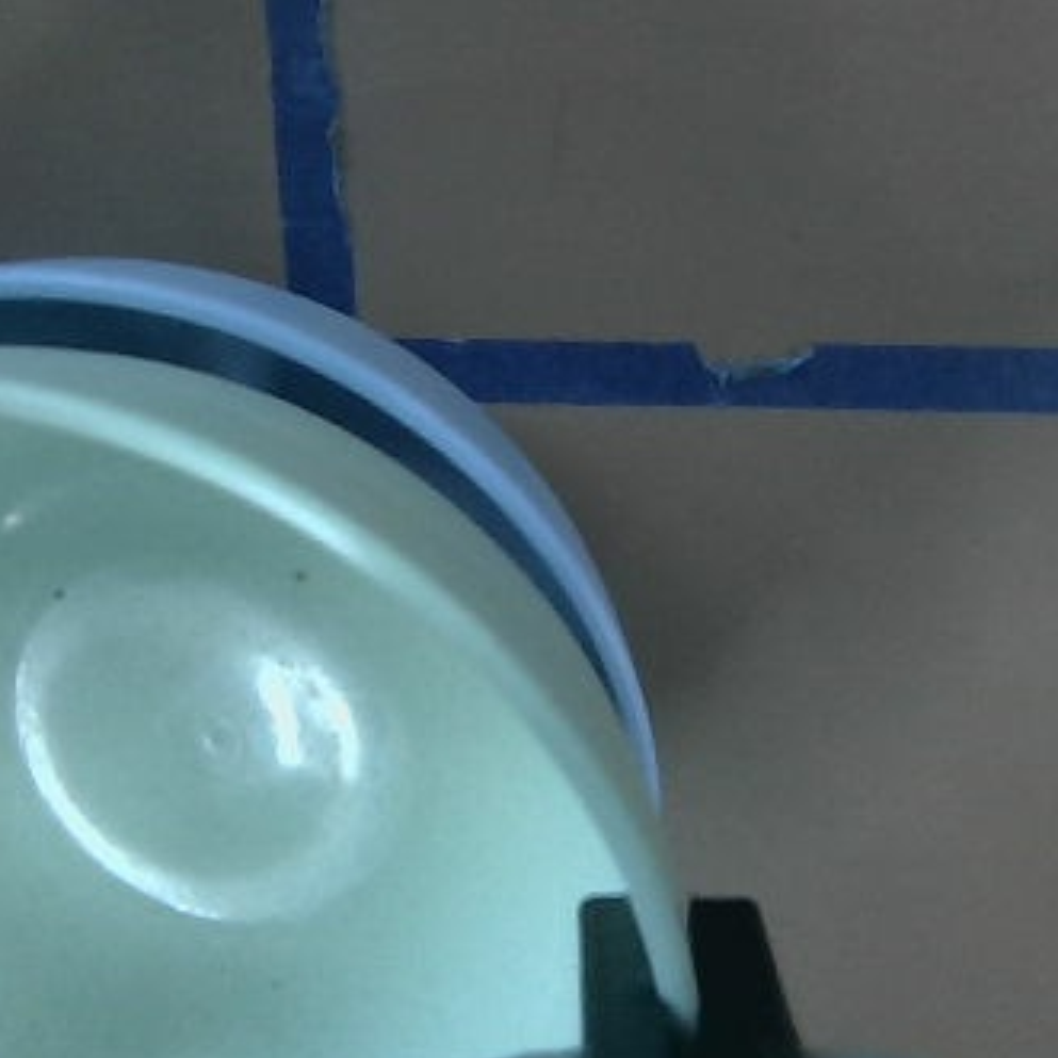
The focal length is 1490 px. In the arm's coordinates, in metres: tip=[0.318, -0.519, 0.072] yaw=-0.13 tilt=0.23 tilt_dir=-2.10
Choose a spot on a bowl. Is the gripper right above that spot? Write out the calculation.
Bowl: at (75, 791)
Going straight down, the gripper lands at: (678, 675)
Gap right in the picture ~ -0.083 m
Gap up in the picture ~ -0.002 m
Picture right, in the arm's axes = (cos(yaw), sin(yaw)) = (cos(-0.13), sin(-0.13)) = (0.992, -0.130)
Picture up, in the arm's axes = (-sin(yaw), cos(yaw)) = (0.130, 0.992)
Move = gap right * picture right + gap up * picture up = -0.083 * (0.992, -0.130) + (-0.002) * (0.130, 0.992) = (-0.083, 0.009) m
New position = tip + move = (0.318, -0.519) + (-0.083, 0.009) = (0.235, -0.510) m
Distance to move = sqrt((-0.083)**2 + 0.009**2) = 0.083 m
Lined up (within 0.02 m)? 0.083 >= 0.02, so no
